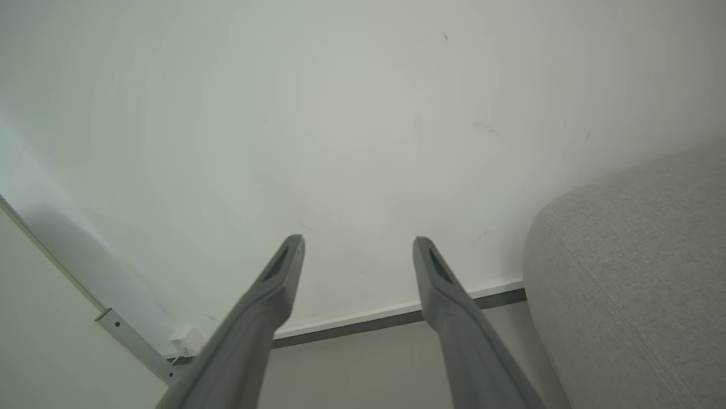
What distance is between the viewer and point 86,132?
62.2 centimetres

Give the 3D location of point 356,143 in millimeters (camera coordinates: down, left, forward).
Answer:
(-166, 6, 543)

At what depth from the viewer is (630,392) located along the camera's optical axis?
0.21 metres

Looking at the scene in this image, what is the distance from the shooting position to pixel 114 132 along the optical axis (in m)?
0.61

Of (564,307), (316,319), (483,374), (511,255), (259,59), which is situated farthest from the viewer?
(316,319)

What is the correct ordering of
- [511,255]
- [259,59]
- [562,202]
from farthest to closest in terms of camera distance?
1. [511,255]
2. [259,59]
3. [562,202]

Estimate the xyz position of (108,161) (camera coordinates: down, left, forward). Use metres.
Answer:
(-0.161, 0.612, 0.654)

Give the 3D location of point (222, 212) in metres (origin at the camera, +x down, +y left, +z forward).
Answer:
(-0.038, 0.334, 0.673)

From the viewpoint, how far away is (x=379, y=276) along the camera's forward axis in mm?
706

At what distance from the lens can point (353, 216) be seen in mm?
626

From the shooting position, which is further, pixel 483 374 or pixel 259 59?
pixel 259 59

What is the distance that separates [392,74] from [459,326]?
496 millimetres

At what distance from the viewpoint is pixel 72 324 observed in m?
0.66

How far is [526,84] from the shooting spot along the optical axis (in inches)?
17.65

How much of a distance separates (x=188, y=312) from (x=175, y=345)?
5.38 inches

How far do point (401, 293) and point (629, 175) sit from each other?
513mm

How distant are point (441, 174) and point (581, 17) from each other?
0.32 meters

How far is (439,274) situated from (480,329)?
2.3cm

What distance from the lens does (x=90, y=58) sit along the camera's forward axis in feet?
1.75

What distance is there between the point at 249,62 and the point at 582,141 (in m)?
0.62

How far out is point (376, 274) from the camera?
70.1 cm

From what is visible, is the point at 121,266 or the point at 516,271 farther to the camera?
the point at 121,266

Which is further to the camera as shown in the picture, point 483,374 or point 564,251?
point 564,251
